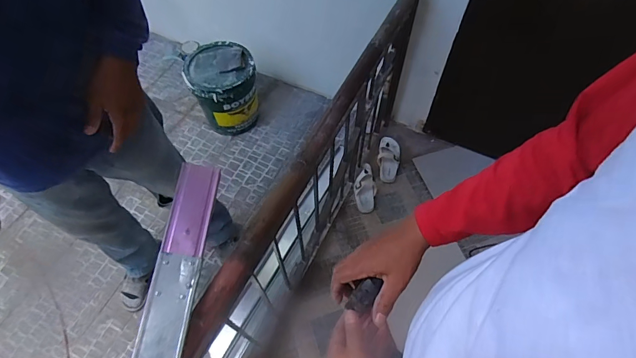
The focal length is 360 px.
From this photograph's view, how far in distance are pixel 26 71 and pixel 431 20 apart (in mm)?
1573

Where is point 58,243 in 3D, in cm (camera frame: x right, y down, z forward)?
(-109.5, 27.1, 153.0)

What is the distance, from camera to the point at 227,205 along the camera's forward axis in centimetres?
168.5

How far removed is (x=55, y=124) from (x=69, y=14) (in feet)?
0.59

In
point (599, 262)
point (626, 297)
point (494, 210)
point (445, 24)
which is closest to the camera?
point (626, 297)

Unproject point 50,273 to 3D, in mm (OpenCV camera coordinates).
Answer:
(-1100, 387, 1492)

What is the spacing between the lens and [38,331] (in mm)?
1390

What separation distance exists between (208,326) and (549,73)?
1751mm

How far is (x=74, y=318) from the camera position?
1411 millimetres

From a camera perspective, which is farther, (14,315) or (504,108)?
(504,108)

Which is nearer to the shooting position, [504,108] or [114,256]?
[114,256]

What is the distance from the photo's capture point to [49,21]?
1.850 ft

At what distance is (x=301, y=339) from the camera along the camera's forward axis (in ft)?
4.61

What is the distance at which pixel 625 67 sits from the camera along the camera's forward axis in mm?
321

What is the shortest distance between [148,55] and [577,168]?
90.50 inches

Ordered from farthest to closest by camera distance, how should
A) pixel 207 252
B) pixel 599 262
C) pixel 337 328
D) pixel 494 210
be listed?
pixel 207 252 > pixel 337 328 > pixel 494 210 > pixel 599 262

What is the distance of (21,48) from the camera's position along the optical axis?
55.1 centimetres

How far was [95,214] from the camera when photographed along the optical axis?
1.26 m

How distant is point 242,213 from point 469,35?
1.24 m

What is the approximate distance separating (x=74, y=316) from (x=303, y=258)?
36.44 inches

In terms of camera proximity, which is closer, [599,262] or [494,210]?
[599,262]

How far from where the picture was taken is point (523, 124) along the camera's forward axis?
1807 mm

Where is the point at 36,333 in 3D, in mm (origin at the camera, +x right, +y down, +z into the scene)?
(-1078, 591, 1387)
